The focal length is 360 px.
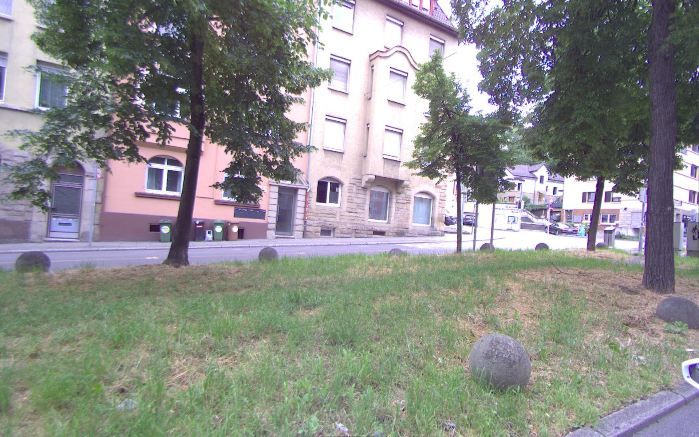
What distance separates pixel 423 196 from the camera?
24051mm

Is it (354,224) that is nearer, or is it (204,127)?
(204,127)

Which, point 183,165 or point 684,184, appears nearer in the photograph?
point 183,165

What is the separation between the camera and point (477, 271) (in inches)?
281

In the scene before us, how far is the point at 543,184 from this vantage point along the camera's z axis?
7355 centimetres

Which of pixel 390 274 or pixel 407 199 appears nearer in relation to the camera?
pixel 390 274

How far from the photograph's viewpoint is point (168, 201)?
15.9m

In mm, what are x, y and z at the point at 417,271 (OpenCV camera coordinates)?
(1304, 963, 7151)

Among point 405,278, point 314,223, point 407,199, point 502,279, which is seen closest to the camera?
point 405,278

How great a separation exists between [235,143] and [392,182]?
16.6 meters

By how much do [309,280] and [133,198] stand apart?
41.4 feet

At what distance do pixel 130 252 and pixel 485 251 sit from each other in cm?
1175

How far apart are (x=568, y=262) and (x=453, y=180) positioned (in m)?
3.88

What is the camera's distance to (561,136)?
8.07 metres

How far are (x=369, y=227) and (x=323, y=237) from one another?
3202 millimetres

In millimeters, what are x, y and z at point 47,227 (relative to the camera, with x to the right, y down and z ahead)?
(-11956, 246, 14065)

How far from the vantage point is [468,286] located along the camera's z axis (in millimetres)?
5976

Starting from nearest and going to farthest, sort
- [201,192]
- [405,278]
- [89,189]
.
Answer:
[405,278], [89,189], [201,192]

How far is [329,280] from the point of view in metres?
6.41

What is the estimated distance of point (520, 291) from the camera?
6.06 metres

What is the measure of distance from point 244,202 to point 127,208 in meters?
11.4

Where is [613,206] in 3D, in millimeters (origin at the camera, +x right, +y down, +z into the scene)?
(35797, -1919, 49100)

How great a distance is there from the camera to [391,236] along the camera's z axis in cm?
2118
